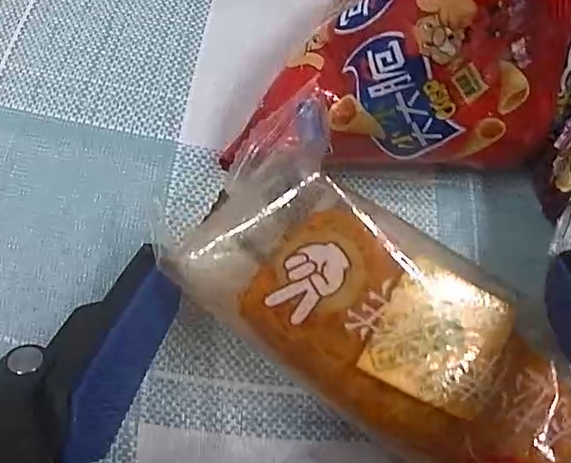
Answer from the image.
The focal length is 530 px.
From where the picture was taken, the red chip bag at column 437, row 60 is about 11.5 cm away.
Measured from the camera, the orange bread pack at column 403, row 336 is 10.9 cm away.
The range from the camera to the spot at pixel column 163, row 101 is 15.3 cm.
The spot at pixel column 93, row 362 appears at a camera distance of 8.1 cm.
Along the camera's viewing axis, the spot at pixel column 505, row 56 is 11.9 cm out.
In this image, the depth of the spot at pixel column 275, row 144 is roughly 11.9 cm.
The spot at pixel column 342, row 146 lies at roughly 13.6 cm from the camera.
